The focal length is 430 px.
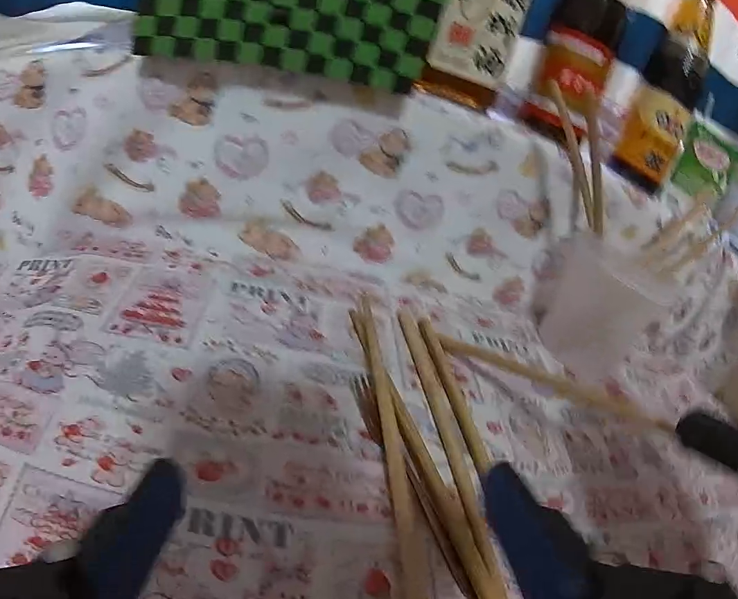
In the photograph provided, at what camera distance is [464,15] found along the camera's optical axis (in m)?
0.252

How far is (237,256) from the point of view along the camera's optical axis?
305mm

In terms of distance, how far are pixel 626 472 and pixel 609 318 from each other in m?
0.112

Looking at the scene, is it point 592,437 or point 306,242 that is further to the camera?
point 306,242

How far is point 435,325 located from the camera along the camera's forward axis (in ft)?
1.000

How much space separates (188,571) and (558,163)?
1.123 feet

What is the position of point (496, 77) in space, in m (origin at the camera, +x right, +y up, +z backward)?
(0.098, 0.169, -0.282)

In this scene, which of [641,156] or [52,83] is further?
[641,156]

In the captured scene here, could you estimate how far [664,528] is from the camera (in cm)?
19.5

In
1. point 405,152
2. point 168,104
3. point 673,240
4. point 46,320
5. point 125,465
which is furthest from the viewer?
point 673,240

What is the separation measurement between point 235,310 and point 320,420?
94 mm

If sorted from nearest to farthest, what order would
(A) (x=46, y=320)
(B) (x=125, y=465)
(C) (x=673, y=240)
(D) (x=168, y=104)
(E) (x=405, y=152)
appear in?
(B) (x=125, y=465) → (A) (x=46, y=320) → (D) (x=168, y=104) → (E) (x=405, y=152) → (C) (x=673, y=240)

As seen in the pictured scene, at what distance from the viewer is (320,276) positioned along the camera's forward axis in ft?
1.025

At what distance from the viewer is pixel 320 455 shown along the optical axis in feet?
0.596

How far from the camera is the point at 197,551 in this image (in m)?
0.126

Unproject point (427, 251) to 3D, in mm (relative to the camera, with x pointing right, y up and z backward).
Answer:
(46, 38, -330)

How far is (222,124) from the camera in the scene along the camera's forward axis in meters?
0.250

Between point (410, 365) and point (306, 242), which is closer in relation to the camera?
point (410, 365)

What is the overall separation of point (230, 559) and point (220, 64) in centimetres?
26.7

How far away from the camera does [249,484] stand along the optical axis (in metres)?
0.158

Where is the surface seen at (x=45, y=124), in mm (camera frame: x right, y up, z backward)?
(-223, 134, -219)

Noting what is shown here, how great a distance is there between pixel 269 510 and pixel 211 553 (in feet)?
0.102

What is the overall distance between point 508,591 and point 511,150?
275mm
